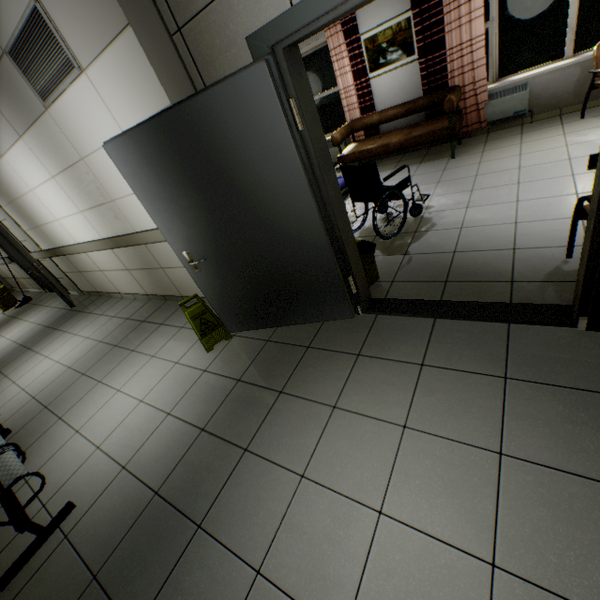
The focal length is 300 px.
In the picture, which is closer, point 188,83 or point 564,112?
point 188,83

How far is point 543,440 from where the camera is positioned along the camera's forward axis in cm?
157

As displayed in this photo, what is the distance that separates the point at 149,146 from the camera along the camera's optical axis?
86.7 inches

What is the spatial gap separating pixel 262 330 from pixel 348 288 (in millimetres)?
1088

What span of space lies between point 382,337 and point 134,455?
2.29m

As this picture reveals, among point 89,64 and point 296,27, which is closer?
point 296,27

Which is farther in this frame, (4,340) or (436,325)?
(4,340)

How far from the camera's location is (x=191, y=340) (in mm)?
3594

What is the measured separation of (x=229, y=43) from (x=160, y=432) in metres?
2.93

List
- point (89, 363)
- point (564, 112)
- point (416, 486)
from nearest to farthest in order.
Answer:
point (416, 486) < point (89, 363) < point (564, 112)

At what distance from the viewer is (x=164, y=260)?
13.2 ft

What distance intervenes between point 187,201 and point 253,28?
1.21m

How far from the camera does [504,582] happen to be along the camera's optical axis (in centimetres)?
123

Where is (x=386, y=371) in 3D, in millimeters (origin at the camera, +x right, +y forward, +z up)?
(650, 2248, -537)

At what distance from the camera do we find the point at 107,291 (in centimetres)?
594

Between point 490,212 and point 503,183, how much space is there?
2.55 feet

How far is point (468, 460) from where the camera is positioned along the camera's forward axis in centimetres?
162

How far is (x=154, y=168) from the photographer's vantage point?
7.55 ft

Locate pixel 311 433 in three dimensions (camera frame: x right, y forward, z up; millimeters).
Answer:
(81, 2074, -924)

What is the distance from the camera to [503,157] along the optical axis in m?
4.46

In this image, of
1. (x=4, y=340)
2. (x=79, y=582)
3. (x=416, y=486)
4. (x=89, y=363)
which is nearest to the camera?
(x=416, y=486)

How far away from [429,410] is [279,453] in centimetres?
103

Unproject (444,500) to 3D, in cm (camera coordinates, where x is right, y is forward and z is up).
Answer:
(73, 152, -101)
